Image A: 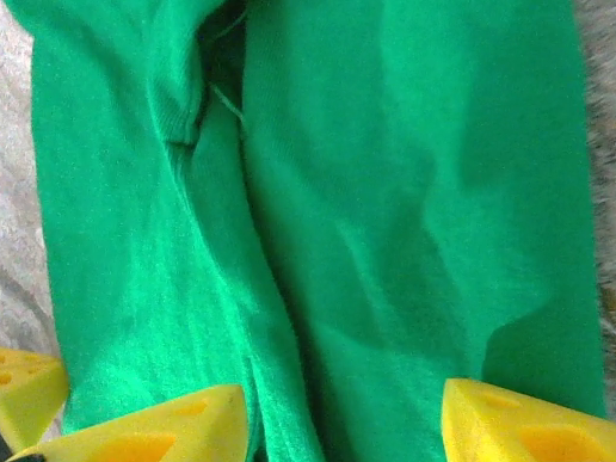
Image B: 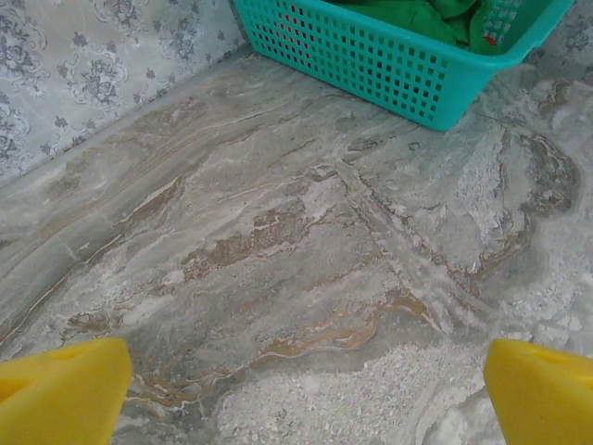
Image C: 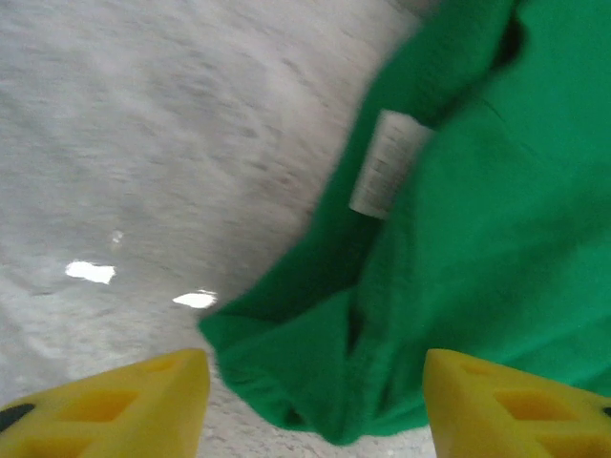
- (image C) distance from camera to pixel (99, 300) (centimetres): 11
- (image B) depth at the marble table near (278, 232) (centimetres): 32
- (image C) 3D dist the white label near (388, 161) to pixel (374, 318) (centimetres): 4
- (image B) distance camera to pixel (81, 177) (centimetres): 36
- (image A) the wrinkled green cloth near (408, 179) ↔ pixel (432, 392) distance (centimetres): 5
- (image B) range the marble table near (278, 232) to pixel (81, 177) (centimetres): 21
